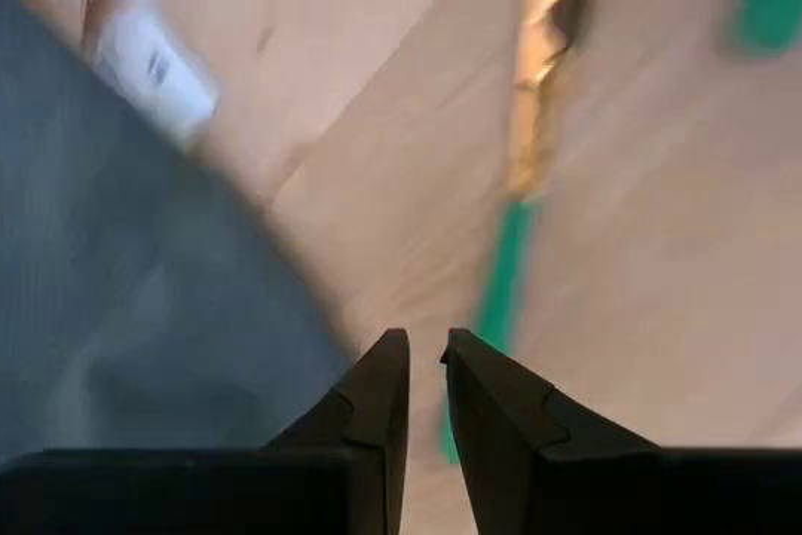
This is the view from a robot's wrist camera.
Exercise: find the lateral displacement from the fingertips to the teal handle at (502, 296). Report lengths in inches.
That's 1.4 in right.
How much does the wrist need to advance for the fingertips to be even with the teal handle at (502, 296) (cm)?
About 6.8 cm along the axis.
